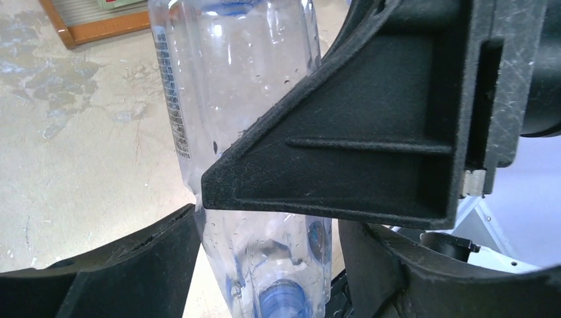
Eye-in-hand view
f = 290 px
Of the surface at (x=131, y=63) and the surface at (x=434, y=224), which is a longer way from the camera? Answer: The surface at (x=131, y=63)
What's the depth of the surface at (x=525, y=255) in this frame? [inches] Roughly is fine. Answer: 23 in
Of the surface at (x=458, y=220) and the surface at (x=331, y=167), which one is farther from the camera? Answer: The surface at (x=458, y=220)
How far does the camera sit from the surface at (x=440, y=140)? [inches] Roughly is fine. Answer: 3 in
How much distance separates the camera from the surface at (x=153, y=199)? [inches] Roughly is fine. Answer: 14 in
